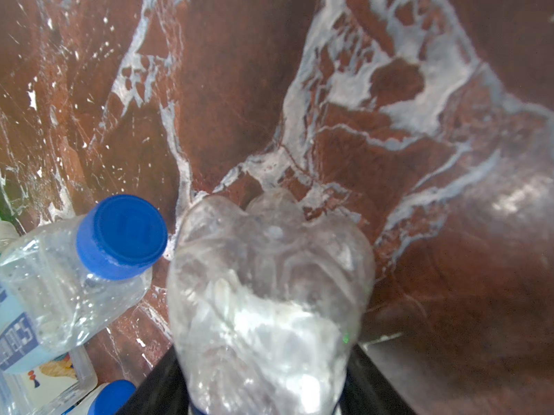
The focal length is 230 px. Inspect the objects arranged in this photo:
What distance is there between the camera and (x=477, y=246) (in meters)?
0.08

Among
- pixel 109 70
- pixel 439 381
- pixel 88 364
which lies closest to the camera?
pixel 439 381

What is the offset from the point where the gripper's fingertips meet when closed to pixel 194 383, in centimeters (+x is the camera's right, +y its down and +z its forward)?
(-1.7, -0.3, -2.8)

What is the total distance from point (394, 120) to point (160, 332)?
17.7 centimetres

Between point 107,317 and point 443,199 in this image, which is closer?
point 443,199

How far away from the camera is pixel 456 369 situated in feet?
0.29

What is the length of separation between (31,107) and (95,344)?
18.8cm

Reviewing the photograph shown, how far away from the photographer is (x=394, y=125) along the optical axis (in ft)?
0.25

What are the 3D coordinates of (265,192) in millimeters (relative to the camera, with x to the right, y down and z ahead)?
(-5, -6, 98)

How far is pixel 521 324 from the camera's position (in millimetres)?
77

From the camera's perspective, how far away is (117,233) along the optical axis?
0.09 metres

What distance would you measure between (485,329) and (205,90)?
13.0cm

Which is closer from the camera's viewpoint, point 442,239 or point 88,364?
point 442,239

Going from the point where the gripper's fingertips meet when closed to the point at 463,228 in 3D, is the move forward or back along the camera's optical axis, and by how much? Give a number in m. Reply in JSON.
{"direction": "back", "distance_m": 0.017}

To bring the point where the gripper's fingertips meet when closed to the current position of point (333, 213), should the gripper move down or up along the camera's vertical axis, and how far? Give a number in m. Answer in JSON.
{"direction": "up", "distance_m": 0.049}

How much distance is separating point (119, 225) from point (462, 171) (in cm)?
12.0

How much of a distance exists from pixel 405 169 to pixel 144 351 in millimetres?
204

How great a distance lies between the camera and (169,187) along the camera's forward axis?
0.389ft

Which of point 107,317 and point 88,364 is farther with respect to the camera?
point 88,364

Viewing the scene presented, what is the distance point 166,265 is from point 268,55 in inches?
4.56

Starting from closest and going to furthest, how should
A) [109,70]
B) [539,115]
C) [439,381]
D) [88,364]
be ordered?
[539,115] < [439,381] < [109,70] < [88,364]

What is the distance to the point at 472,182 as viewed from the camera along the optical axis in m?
0.07

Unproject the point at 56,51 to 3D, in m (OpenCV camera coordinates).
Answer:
(-0.125, -0.083, 0.125)

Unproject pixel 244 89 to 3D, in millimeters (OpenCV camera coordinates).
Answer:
(-13, -43, 91)

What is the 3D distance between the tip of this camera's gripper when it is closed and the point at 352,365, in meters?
0.04

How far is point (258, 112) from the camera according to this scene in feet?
0.30

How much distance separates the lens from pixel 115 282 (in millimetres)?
101
